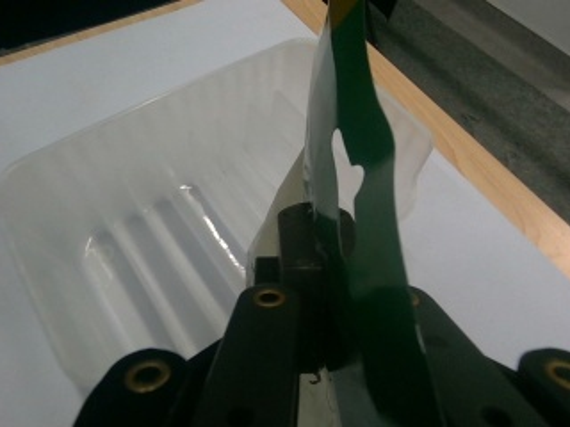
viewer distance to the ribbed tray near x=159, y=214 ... 0.298 m
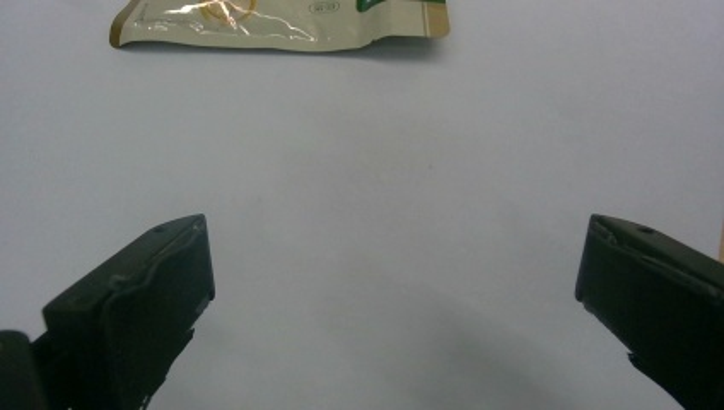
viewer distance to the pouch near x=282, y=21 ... 0.199 m
